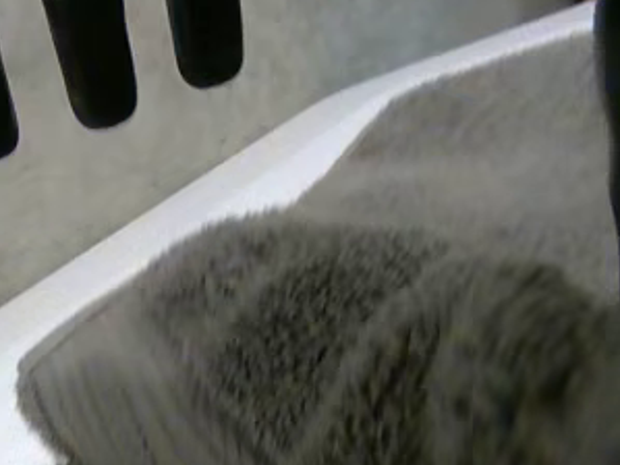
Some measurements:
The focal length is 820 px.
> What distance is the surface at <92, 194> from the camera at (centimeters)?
Approximately 69.4 centimeters.
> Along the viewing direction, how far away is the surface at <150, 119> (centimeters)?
Approximately 74.6 centimeters.
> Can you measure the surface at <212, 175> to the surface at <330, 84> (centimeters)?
Approximately 22.4 centimeters.
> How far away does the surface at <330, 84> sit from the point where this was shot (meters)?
Approximately 0.918 meters.
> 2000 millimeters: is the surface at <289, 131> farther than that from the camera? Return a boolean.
False
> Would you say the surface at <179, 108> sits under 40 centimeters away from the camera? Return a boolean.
False
